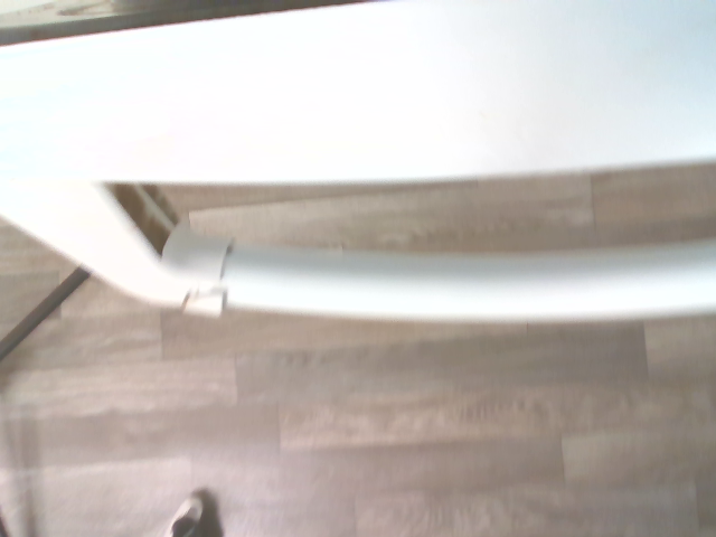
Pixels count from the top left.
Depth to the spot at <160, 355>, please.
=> 104.7 centimetres
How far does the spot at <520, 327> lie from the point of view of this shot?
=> 101.6 centimetres
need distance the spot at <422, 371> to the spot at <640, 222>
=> 37.6 centimetres
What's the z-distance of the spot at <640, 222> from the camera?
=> 94.8 centimetres
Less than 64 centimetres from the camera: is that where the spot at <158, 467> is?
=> no
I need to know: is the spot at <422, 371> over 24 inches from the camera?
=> yes
